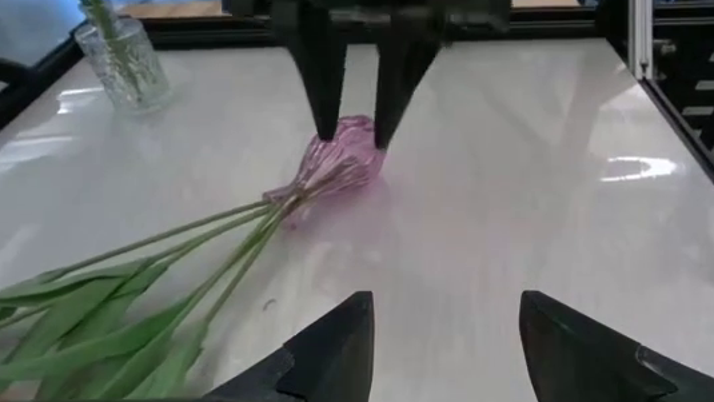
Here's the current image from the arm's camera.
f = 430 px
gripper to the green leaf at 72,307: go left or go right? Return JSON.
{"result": "left"}
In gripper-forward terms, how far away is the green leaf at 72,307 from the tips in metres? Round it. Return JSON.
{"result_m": 0.15}
